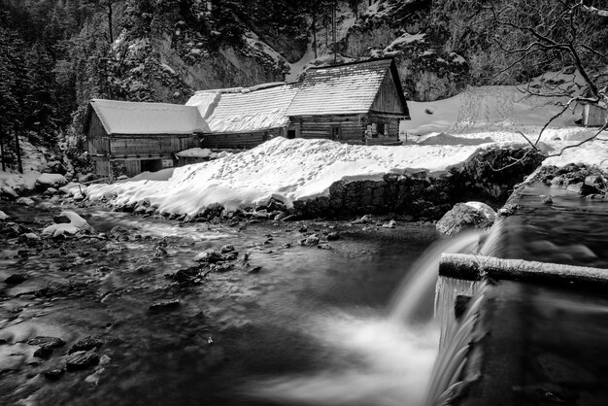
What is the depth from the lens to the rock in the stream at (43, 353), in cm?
662.9
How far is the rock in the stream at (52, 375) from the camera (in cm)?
594.5
